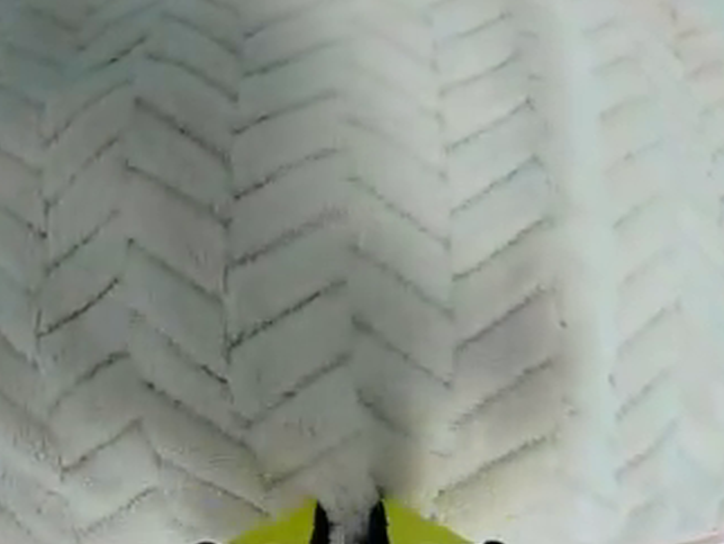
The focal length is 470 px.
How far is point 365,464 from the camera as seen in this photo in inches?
4.24

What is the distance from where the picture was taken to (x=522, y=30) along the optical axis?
13.9cm

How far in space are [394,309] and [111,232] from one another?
0.254 feet

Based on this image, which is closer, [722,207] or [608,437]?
[608,437]

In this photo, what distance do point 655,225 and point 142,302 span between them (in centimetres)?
15.0

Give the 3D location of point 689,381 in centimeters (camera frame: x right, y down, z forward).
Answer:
(10.2, 3.0, 11.9)

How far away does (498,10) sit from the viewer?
0.14 metres

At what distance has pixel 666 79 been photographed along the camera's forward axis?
0.470 ft

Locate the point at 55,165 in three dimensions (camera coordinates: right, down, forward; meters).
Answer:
(-0.089, -0.035, 0.117)

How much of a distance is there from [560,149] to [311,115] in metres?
0.07

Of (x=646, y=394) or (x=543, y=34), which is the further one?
(x=543, y=34)

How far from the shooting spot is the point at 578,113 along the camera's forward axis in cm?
13.4

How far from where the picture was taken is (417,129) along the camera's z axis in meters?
0.13

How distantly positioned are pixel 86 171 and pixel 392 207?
0.284 ft

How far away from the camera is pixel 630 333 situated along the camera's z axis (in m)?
0.12

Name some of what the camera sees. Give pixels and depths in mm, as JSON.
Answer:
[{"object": "towel", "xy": [302, 189], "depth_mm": 120}]

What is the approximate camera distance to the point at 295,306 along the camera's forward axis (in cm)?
11.4
